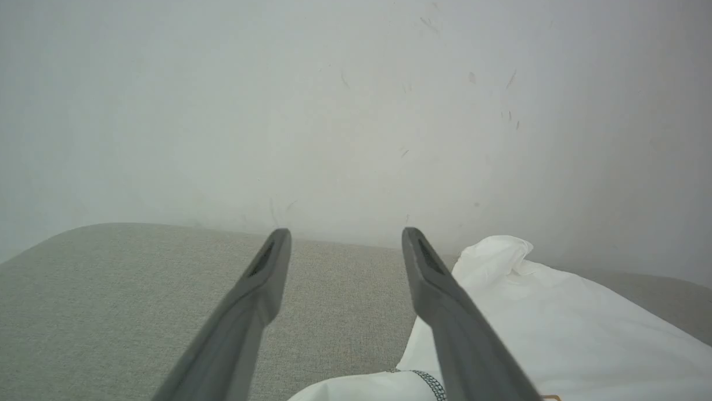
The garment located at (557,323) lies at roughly 290 mm from the camera.
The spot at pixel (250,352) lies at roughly 70 mm from the camera.
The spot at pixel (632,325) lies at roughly 290 mm from the camera.
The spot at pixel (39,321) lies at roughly 242 mm from the camera.
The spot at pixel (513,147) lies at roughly 493 mm from the camera.
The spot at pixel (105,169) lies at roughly 536 mm from the camera.
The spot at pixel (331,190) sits 540 mm from the camera.
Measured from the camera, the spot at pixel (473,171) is 513 mm away.
